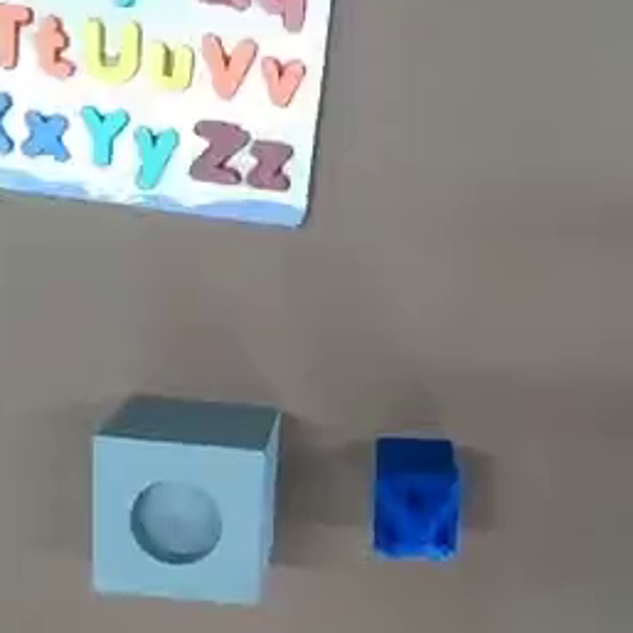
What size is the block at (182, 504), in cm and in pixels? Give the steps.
True span ~ 11.2 cm
Endpoints: (177, 598), (189, 401)
Apparent span = sqrt((189 - 177)**2 + (598 - 401)**2) = 197 px
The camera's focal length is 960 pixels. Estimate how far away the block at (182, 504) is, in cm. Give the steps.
Depth = focal length * true span / apparent span = 960 * 11.2 / 197 = 54.6 cm
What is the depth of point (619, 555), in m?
0.595
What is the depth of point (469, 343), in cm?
56.1
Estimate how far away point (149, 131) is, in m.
0.526
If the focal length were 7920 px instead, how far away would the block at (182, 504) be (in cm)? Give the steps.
Depth = focal length * true span / apparent span = 7920 * 11.2 / 197 = 450.3 cm
